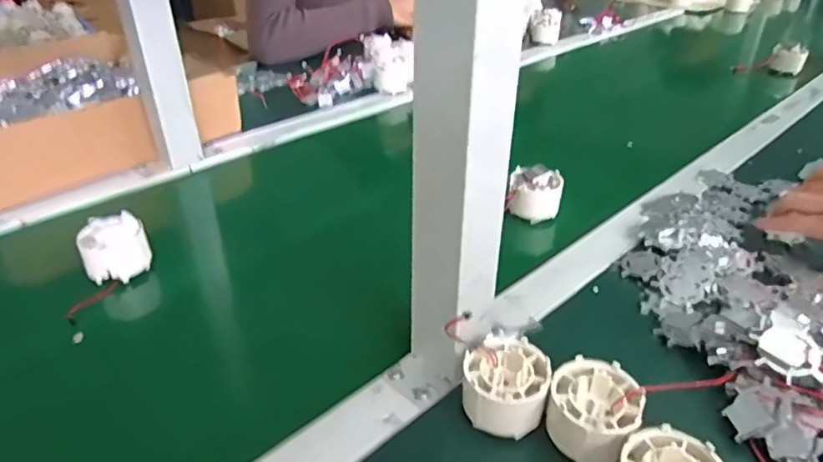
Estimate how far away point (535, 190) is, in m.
0.539
